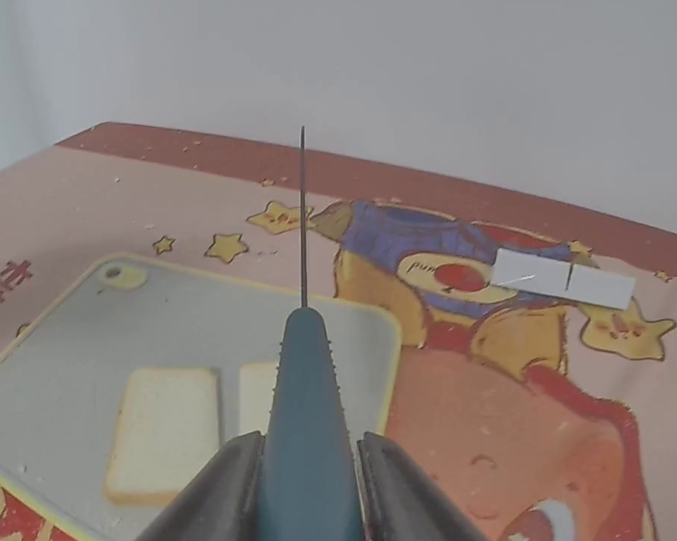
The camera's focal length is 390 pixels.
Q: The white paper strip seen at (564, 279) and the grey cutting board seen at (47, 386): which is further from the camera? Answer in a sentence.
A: Of the white paper strip seen at (564, 279) and the grey cutting board seen at (47, 386), the one farther from the camera is the white paper strip.
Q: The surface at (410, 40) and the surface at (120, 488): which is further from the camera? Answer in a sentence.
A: Of the surface at (410, 40) and the surface at (120, 488), the one farther from the camera is the surface at (410, 40).
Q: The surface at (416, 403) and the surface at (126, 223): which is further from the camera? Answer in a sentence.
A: Of the surface at (416, 403) and the surface at (126, 223), the one farther from the camera is the surface at (126, 223).
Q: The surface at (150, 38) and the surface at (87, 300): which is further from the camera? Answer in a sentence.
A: Of the surface at (150, 38) and the surface at (87, 300), the one farther from the camera is the surface at (150, 38).
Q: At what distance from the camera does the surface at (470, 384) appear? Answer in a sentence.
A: Judging by eye, the surface at (470, 384) is 23.0 cm from the camera.
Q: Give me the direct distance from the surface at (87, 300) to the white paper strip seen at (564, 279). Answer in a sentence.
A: A string stretched from the surface at (87, 300) to the white paper strip seen at (564, 279) would measure 37.2 cm.
